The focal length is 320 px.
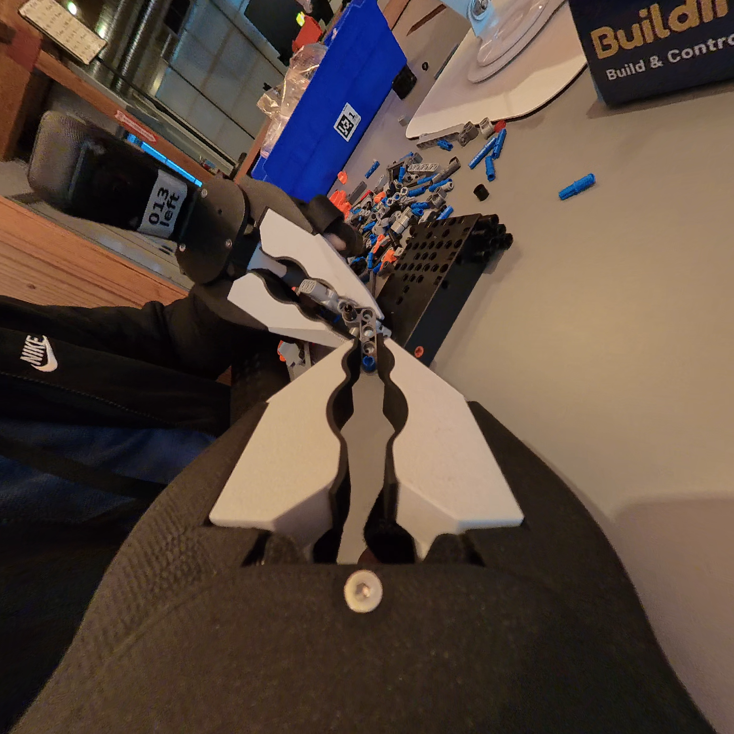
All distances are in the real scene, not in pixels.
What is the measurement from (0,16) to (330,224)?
228.13 inches

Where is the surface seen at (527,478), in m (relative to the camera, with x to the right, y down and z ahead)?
(0.036, 0.025, 0.072)

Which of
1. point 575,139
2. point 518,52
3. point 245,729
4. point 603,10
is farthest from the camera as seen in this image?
point 518,52

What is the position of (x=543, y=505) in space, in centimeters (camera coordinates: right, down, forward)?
(3.7, 2.9, 6.6)

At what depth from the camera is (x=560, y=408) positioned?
0.130 metres

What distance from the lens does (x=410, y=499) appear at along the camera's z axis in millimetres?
69

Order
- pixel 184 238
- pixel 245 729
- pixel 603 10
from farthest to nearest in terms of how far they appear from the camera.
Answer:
pixel 184 238, pixel 603 10, pixel 245 729

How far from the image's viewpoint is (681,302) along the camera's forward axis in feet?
0.375

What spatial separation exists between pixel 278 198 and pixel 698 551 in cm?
24.6

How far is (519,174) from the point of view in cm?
20.6

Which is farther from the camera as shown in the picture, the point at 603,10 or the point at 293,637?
the point at 603,10

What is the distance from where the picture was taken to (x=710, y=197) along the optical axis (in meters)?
0.121

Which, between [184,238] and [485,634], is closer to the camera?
[485,634]

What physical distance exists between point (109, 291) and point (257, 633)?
86.1 centimetres

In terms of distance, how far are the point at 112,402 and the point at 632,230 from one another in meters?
0.399

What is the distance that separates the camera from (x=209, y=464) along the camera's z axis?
0.074 meters

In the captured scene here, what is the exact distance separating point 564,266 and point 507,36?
0.825 ft

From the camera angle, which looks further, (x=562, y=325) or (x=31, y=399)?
(x=31, y=399)

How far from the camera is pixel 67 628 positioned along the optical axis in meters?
0.192

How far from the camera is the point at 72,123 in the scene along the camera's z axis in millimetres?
145

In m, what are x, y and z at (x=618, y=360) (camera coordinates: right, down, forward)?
(0.096, -0.003, 0.122)

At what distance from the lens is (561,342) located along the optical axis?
141 mm
